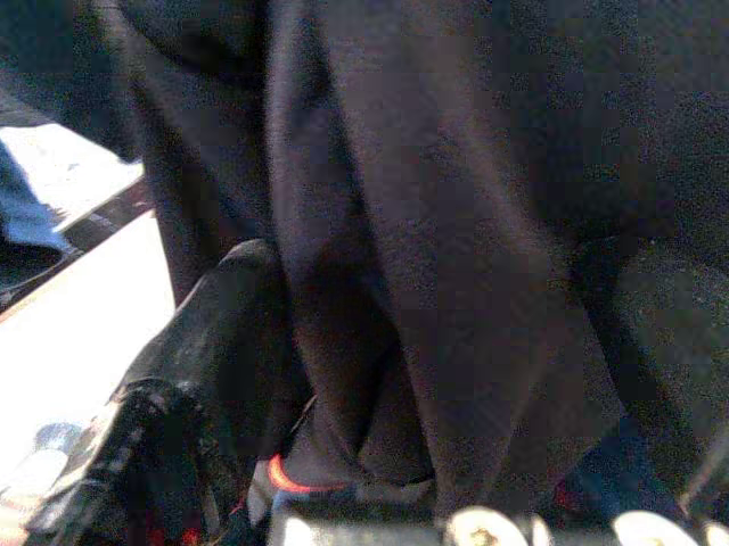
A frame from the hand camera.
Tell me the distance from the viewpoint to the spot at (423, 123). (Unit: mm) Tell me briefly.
From the viewpoint of this photo, the spot at (423, 123) is 70 millimetres away.

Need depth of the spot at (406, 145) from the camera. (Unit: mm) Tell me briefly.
Along the camera's viewing axis, the spot at (406, 145) is 71 millimetres out.

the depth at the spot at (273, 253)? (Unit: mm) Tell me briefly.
The estimated depth of the spot at (273, 253) from the camera is 90 millimetres.

